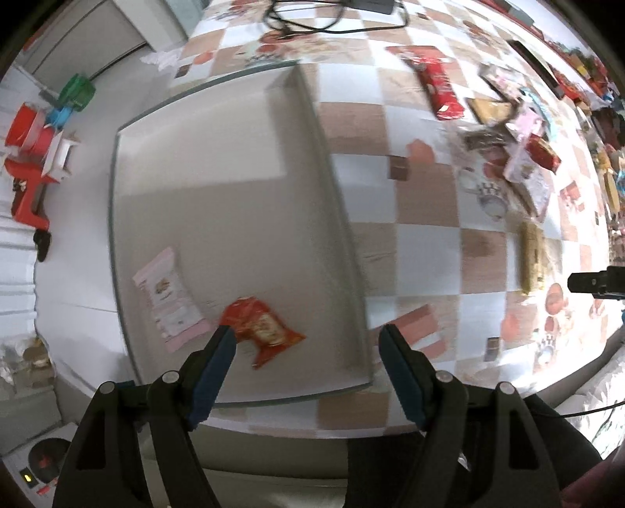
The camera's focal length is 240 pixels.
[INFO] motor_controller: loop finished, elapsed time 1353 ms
1. camera to the surface at (240, 367) distance pls
(Unit: cm) Digits only.
23.3
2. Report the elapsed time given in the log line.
The elapsed time is 1353 ms.
3. distance from camera to the grey tray near (234, 176), in cm? Digits only.
23.4
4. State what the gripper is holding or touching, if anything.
The gripper arms at the bottom don't appear to be holding anything.
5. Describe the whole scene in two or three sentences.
A large, shallow, pale tray sits on a table with a checkered covering, and it holds a pink-and-white packet and a red packet. More wrapped snacks lie on the table to the right of the tray, and a black cable rests near the top. Dark gripper arms reach in from the bottom, and colourful plastic items stand on the floor to the left.
6. Is the surface at (268, 403) in excess of 10cm from the lens?
Yes.
